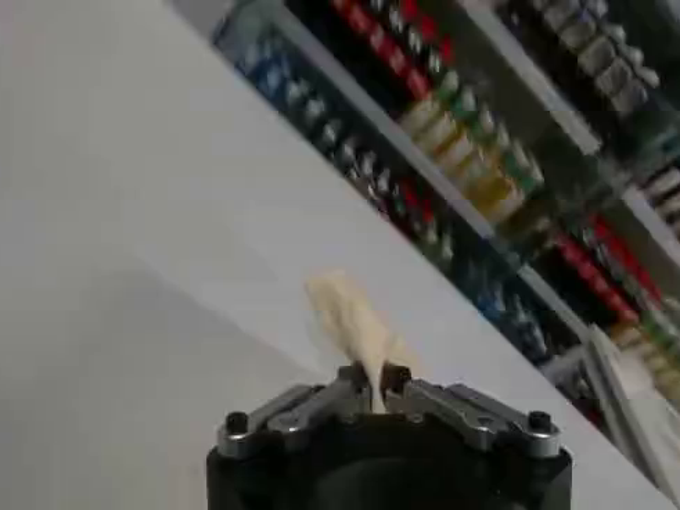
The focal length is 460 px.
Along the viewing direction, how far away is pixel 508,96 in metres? 1.50
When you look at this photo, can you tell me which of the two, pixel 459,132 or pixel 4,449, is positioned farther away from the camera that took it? pixel 459,132
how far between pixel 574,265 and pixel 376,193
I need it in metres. 0.65
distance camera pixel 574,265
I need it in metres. 1.39
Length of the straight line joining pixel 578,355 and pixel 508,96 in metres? 0.85
